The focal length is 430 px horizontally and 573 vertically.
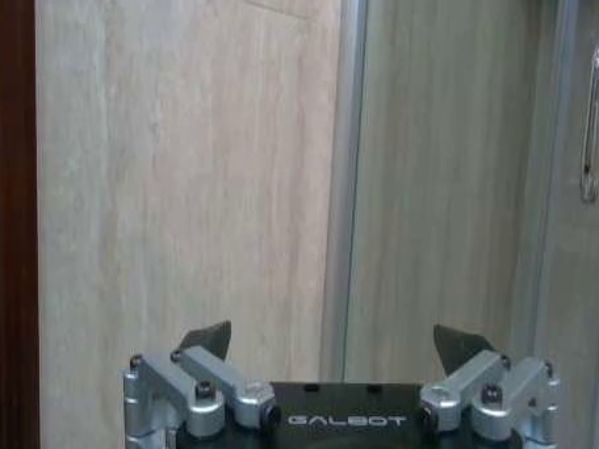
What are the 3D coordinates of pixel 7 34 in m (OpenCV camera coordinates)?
(-0.341, -0.166, 0.497)

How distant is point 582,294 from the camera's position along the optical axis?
0.545 m

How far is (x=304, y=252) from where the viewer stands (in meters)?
0.823

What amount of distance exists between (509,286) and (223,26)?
1.700 ft

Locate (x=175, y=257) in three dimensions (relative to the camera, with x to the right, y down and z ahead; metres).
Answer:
(-0.192, 0.038, 0.671)

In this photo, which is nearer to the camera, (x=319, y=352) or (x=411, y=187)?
(x=411, y=187)

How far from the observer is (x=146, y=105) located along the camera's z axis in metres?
0.614

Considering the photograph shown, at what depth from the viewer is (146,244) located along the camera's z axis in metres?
0.642

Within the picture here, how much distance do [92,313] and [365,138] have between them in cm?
50.3

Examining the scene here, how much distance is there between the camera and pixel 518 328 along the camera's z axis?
1.958 ft

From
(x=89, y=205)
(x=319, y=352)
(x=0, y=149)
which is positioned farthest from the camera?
(x=319, y=352)

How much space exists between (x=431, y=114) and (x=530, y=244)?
0.218 m

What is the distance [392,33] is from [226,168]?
1.130 ft

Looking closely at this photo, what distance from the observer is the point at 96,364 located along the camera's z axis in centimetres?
62.6

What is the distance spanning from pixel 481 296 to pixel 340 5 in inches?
18.40

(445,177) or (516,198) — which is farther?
(445,177)

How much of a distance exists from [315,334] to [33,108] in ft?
1.856

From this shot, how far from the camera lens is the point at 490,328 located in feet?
2.057

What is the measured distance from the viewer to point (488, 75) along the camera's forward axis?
2.034 ft

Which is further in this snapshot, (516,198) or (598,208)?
(516,198)

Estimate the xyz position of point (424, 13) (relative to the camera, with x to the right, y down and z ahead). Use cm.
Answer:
(21.1, -26.6, 70.0)

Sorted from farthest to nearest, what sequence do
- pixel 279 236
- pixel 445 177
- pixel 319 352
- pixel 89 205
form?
pixel 319 352, pixel 279 236, pixel 445 177, pixel 89 205

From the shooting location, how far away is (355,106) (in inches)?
31.55
